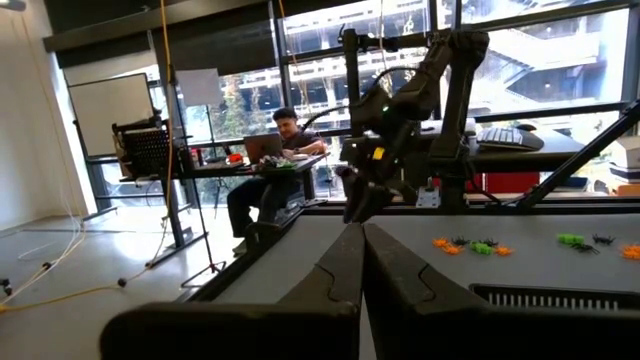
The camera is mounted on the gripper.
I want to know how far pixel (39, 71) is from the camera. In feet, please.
The depth is 12.5 feet.
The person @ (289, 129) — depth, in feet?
Estimated at 9.0 feet.
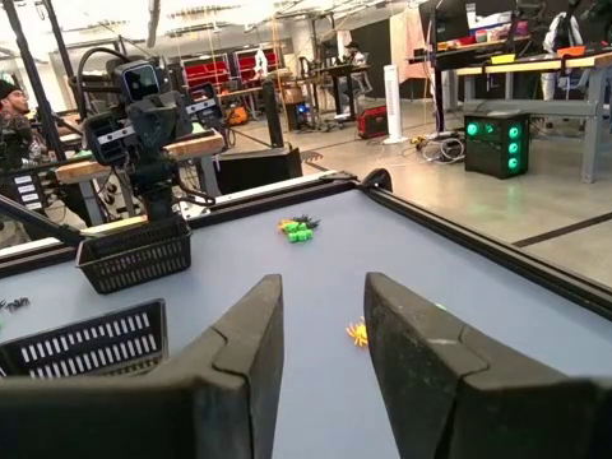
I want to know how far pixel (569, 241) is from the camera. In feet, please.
The depth is 7.4 feet.
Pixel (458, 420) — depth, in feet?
Estimated at 0.2 feet.
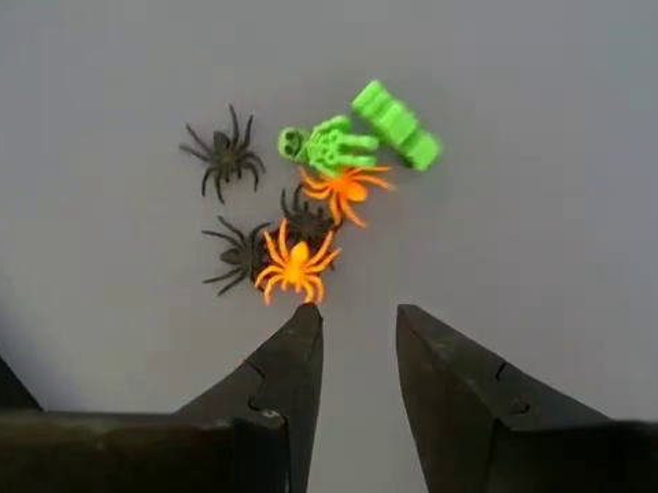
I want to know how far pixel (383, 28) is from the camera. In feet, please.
The depth is 0.5 feet.
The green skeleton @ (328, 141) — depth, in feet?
Estimated at 0.5 feet.
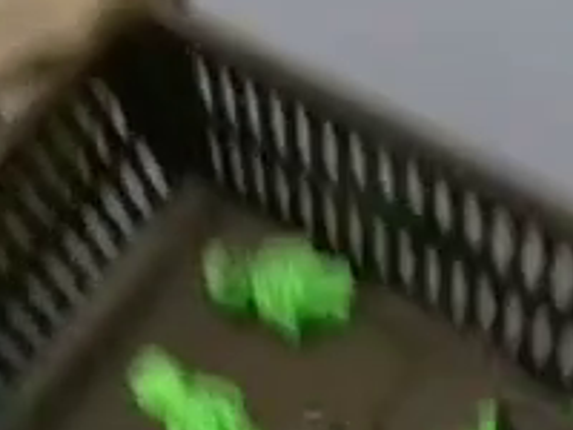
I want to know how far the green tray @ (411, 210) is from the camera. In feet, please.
The depth is 0.6 feet.
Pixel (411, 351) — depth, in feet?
Estimated at 0.7 feet.
